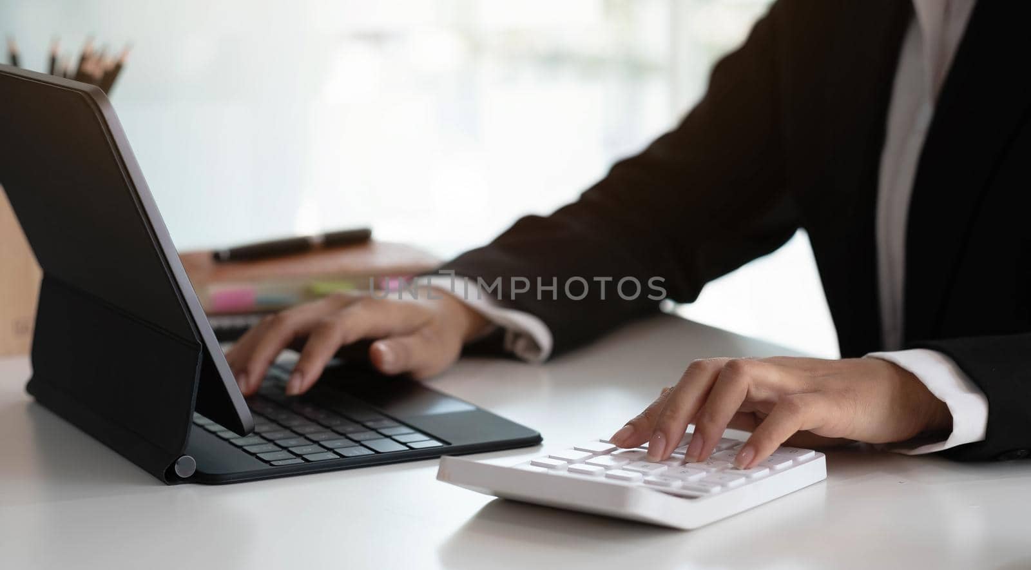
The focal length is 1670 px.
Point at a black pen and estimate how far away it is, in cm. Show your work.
Pixel: (293, 245)
Edge pixels: (212, 255), (371, 233)
Apparent size = sqrt((371 - 212)^2 + (255 - 233)^2) = 161 px
Actual size: about 13.5 cm
Distance = focal length * actual size / apparent size = 1670 * 13.5 / 161 = 140.0 cm
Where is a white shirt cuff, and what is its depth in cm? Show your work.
Pixel: (510, 320)
Edge pixels: (434, 275), (551, 352)
Apparent size = sqrt((551 - 434)^2 + (352 - 275)^2) = 140 px
Actual size: about 9.2 cm
Distance = focal length * actual size / apparent size = 1670 * 9.2 / 140 = 109.7 cm
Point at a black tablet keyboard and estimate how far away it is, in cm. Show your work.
Pixel: (317, 431)
Edge pixels: (194, 422), (443, 443)
Apparent size = sqrt((443 - 194)^2 + (443 - 422)^2) = 250 px
Actual size: about 13.2 cm
Distance = focal length * actual size / apparent size = 1670 * 13.2 / 250 = 88.2 cm
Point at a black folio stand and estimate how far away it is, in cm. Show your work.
Pixel: (116, 378)
Edge pixels: (40, 302), (195, 463)
Apparent size = sqrt((195 - 40)^2 + (463 - 302)^2) = 223 px
Actual size: about 11.5 cm
Distance = focal length * actual size / apparent size = 1670 * 11.5 / 223 = 86.1 cm
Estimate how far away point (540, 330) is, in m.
1.07
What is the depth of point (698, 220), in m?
1.23
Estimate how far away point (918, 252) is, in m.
1.09
